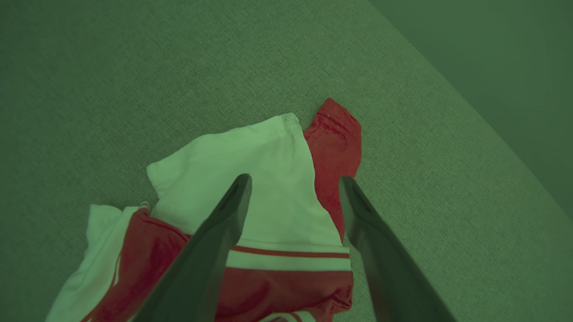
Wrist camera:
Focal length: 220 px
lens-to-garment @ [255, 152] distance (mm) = 176
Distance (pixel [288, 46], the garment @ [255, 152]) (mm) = 108
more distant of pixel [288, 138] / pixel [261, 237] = pixel [288, 138]
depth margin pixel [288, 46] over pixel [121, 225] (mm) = 53
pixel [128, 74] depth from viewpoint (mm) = 180
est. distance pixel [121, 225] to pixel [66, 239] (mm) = 60
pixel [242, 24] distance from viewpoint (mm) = 200
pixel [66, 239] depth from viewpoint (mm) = 165
